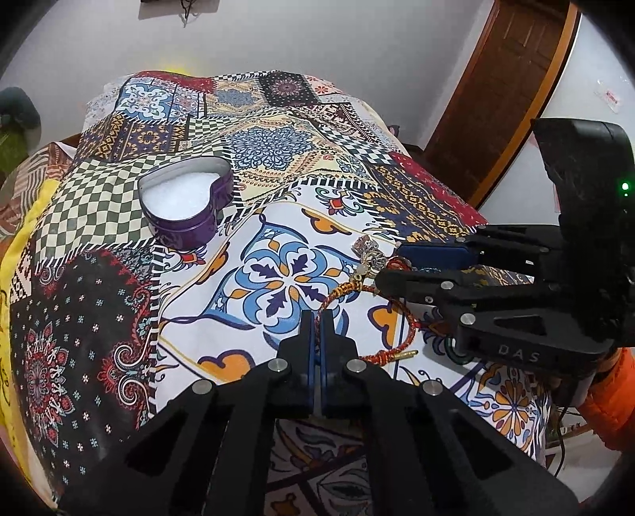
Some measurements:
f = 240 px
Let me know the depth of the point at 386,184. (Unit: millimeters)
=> 302 millimeters
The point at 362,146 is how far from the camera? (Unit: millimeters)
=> 379 millimeters
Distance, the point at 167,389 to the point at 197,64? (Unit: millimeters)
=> 1418 millimeters
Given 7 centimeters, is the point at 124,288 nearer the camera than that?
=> no
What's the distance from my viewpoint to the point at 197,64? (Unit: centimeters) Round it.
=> 85 centimeters
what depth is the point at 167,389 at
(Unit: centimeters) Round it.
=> 9 centimeters
